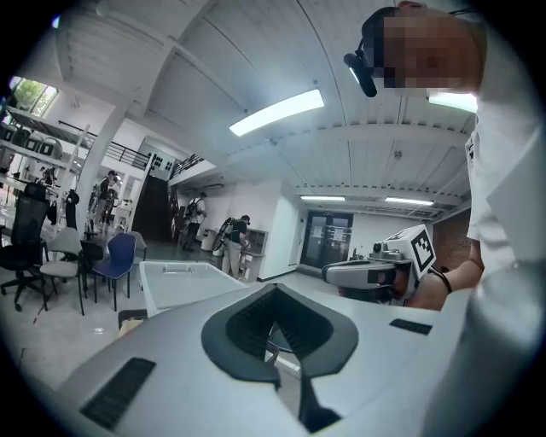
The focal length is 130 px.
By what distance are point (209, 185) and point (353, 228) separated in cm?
537.3

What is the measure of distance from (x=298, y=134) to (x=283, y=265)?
11.640 feet

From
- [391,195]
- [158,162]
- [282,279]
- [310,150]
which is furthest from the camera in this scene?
[158,162]

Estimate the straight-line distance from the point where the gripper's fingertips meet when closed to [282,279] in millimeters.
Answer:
3907

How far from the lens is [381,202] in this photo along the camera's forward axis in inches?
125.83

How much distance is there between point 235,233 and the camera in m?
2.785

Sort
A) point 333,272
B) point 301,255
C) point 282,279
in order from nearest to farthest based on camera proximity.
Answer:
point 333,272
point 282,279
point 301,255

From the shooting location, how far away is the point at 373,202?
10.855 feet

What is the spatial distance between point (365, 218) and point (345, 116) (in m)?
3.860

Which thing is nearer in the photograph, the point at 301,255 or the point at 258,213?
the point at 258,213

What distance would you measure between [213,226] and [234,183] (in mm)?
1719

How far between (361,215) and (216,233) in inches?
199.06

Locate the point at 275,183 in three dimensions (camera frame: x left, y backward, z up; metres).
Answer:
(-0.077, -3.497, 0.969)

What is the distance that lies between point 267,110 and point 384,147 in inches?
74.60

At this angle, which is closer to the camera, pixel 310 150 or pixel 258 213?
pixel 310 150

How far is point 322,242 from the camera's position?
4.719 m

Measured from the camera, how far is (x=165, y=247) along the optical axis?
2947 mm

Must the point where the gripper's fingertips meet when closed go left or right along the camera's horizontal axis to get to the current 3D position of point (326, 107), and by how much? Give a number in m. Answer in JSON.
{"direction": "right", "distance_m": 0.672}

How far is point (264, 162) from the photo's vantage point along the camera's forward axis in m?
2.875

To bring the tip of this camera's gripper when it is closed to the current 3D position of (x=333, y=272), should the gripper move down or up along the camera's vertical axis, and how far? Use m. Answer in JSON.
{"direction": "down", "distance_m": 0.026}

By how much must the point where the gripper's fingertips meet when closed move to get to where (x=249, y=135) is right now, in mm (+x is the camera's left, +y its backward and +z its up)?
(419, -1961, 1565)

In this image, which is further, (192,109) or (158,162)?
(158,162)

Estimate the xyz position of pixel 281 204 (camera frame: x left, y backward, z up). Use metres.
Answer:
(-0.266, -3.535, 0.399)

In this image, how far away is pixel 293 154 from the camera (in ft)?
7.960

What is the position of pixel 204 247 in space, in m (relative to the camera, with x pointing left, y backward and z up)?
(2.221, -3.873, -0.954)

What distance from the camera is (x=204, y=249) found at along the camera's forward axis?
3888 millimetres

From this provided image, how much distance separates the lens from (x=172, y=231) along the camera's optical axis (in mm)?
3972
